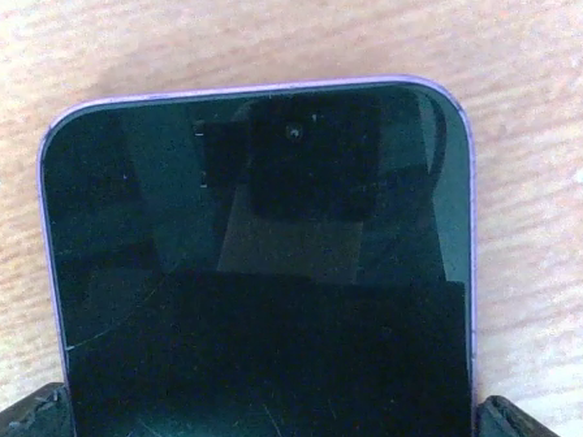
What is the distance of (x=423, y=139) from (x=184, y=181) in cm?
3.9

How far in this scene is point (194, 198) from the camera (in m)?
0.083

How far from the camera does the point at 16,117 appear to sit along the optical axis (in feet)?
0.296

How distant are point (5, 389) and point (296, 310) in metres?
0.060

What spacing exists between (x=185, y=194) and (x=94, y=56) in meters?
0.031

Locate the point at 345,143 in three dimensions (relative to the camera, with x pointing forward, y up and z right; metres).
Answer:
(0.083, 0.012, 0.009)

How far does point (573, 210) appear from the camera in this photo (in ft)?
0.310

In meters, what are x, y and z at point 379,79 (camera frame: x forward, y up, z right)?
(0.083, 0.022, 0.014)

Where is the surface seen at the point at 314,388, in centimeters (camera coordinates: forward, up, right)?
(8.6, -2.9, 0.4)

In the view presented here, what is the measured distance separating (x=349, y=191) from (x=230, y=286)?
2.5 cm

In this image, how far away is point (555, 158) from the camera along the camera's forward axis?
94 mm

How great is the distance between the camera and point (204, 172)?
0.082m

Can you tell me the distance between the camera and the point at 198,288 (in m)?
0.084

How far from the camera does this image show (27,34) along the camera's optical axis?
89 mm

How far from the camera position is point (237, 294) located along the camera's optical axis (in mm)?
84

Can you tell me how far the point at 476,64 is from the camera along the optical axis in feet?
0.301

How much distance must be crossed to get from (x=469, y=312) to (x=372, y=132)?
34 millimetres
